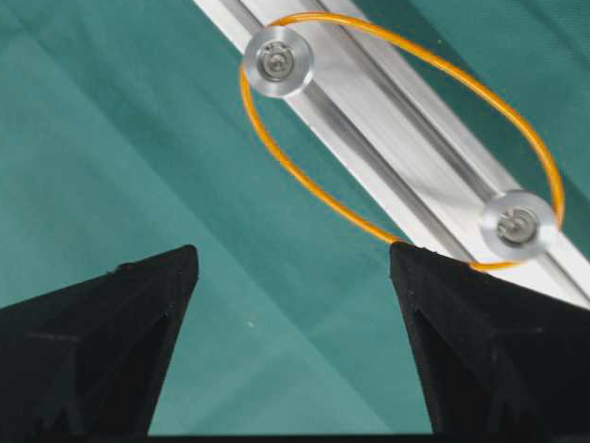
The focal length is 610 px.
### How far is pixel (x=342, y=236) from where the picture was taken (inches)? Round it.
14 in from the camera.

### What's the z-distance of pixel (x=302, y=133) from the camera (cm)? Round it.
Around 36 cm.

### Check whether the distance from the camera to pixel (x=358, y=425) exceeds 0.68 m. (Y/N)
N

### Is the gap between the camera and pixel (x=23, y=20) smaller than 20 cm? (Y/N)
N

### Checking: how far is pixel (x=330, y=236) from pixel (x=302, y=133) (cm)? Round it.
roughly 6 cm

